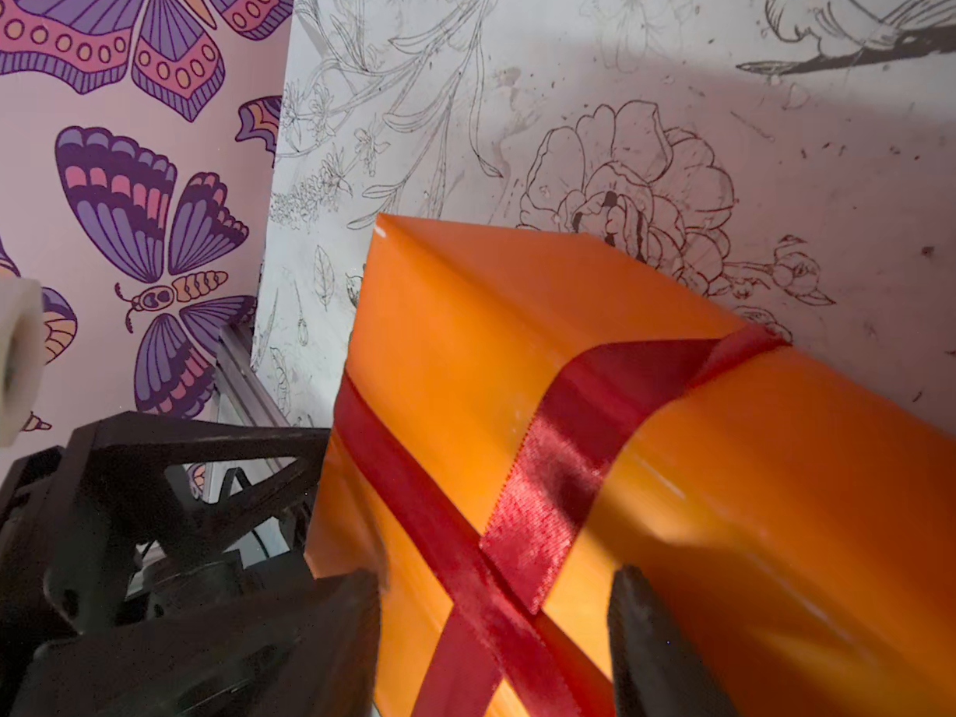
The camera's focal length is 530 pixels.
distance left right from fingers to the orange gift box at (905, 613)?
[1] left by 5.8 centimetres
[2] right by 5.8 centimetres
Answer: 2
I need to know whether the red ribbon at (496, 568) is less than 5.2 centimetres from the hand's fingertips.
[1] No
[2] Yes
Answer: 2
